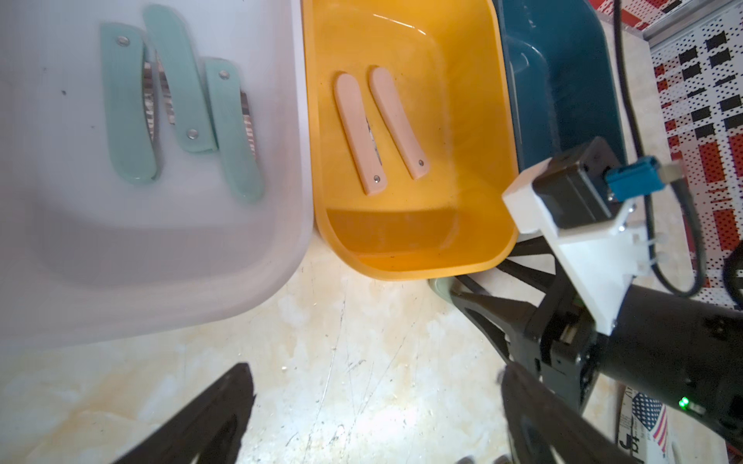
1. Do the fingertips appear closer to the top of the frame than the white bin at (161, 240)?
no
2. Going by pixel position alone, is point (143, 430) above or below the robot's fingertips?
below
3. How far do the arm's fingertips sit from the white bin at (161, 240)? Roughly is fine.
16 cm
